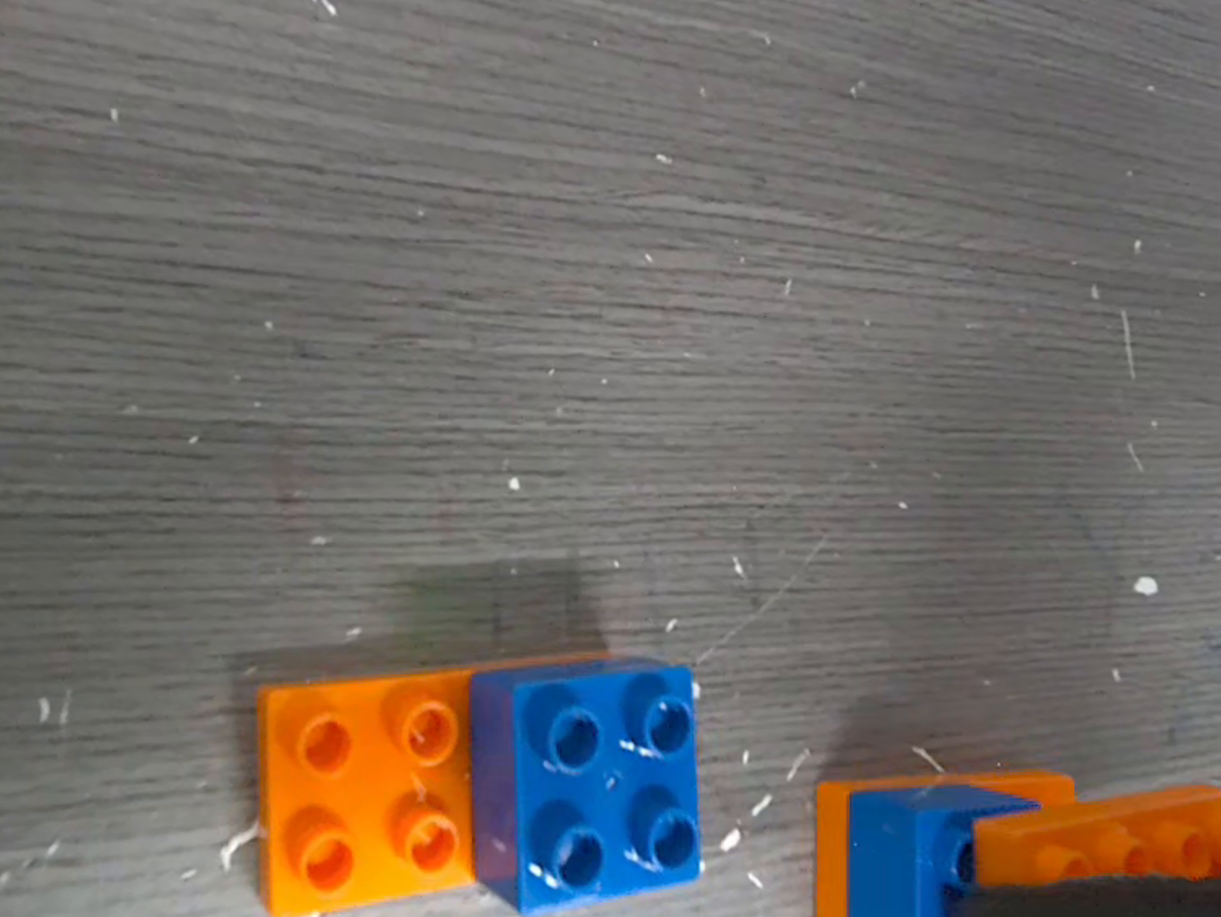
<question>If the blue brick located at 590,800 tows the orange brick located at 362,746 behind it, which way is the pair heading in the image, left or right?</question>
<answer>right</answer>
<question>Would a right-to-left scan of this photo reach the blue brick located at 590,800 before the orange brick located at 362,746?</question>
<answer>yes</answer>
